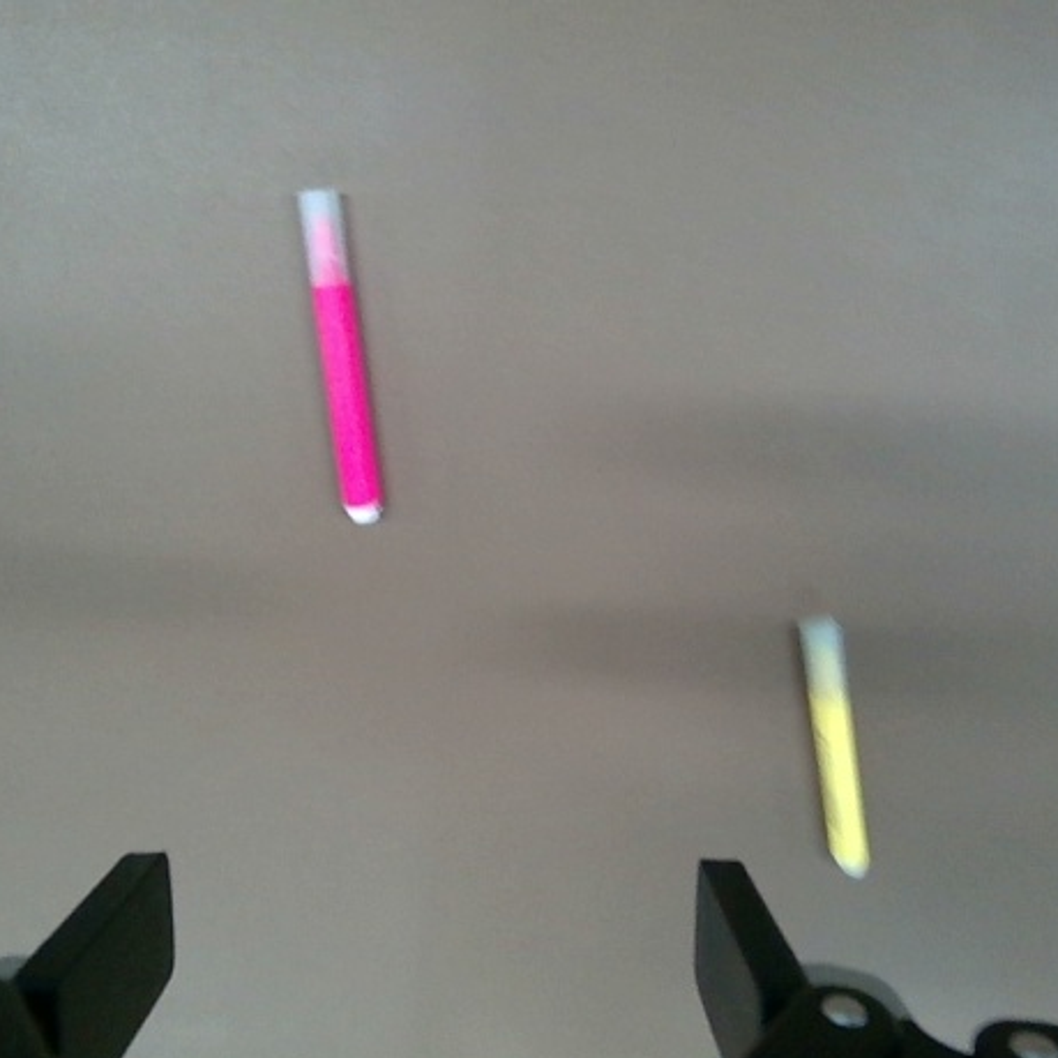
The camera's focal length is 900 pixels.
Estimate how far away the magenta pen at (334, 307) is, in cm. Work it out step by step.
Physical size: about 13.5 cm
Edge pixels: (318, 189), (364, 524)
Size in pixels = sqrt((364 - 318)^2 + (524 - 189)^2) = 338 px
Distance from the camera = focal length * physical size / size in pixels = 900 * 13.5 / 338 = 35.9 cm
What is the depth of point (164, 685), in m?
0.413
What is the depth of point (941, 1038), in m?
0.471
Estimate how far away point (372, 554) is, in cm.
39.2
